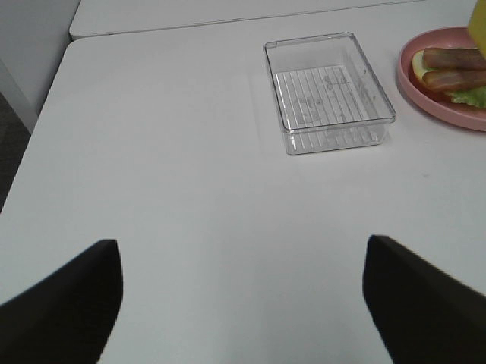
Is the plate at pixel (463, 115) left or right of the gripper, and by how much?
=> right 27.8 centimeters
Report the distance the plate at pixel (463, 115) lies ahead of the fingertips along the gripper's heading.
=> 35.1 centimeters
